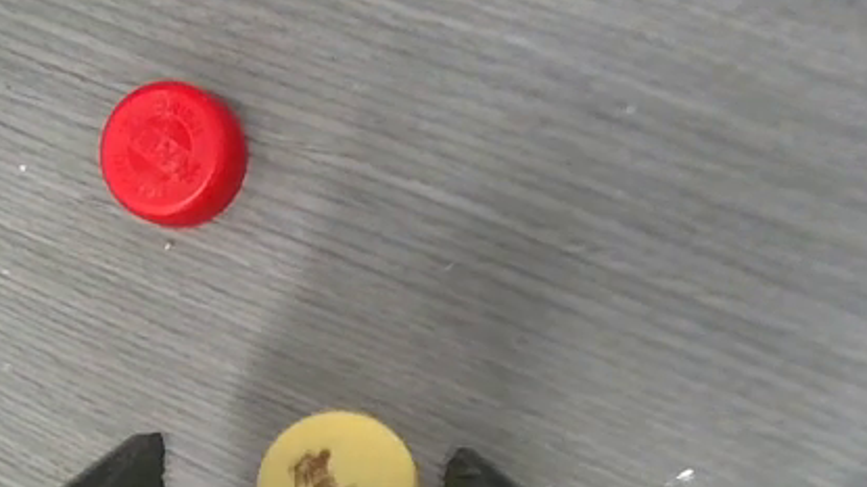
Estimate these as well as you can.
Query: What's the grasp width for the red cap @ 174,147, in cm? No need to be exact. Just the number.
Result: 3
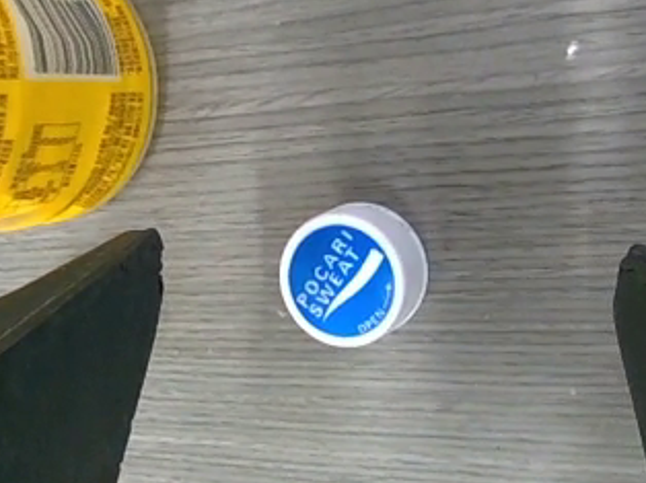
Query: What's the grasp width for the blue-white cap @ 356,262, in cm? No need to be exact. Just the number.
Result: 3
